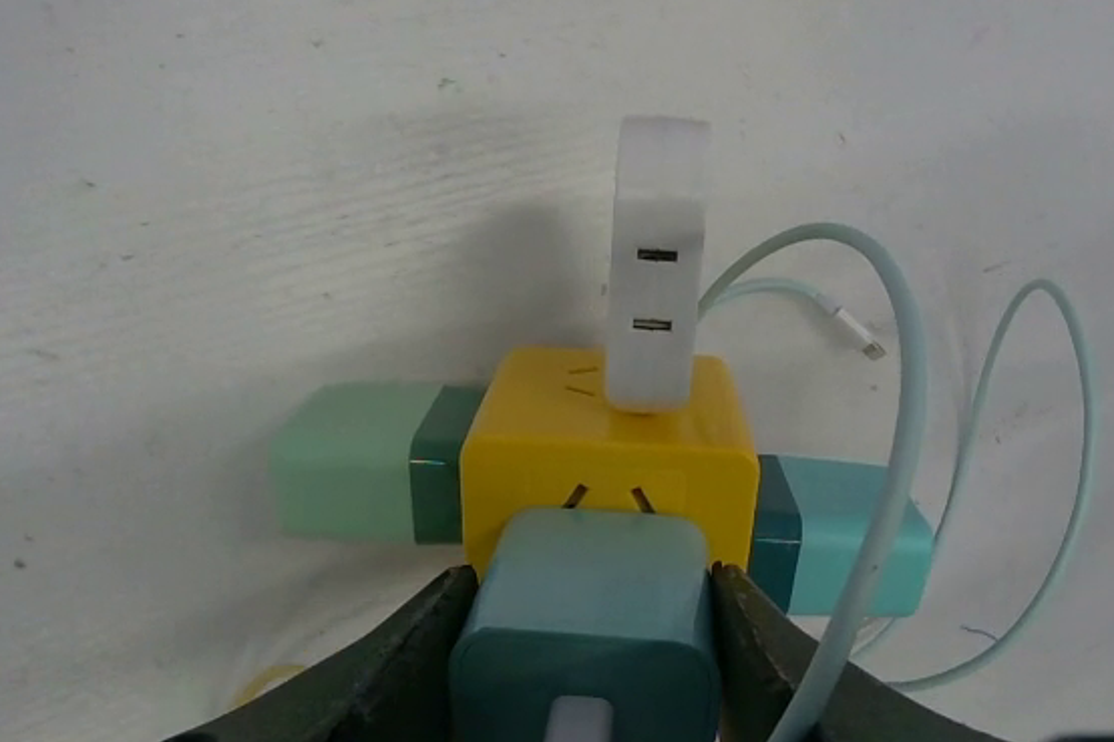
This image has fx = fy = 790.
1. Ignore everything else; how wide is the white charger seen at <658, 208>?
Around 1.6 cm
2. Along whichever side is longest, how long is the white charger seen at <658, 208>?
Around 5.4 cm
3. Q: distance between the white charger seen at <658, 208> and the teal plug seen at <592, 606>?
Around 6.7 cm
